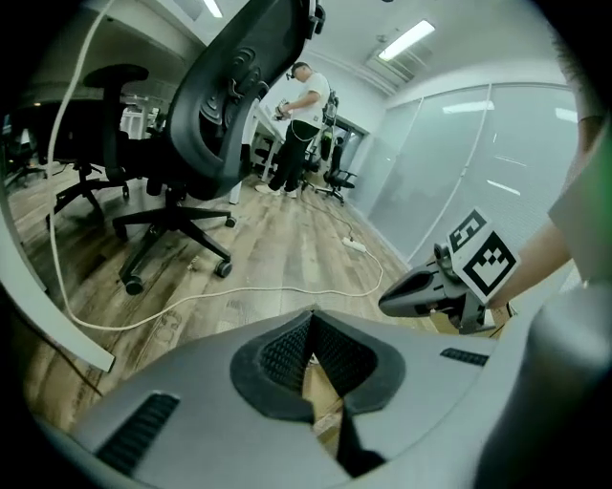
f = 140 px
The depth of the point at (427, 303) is 13.8cm.
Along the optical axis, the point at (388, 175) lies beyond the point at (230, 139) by 170.1cm.
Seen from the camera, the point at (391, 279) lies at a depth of 105.2cm.
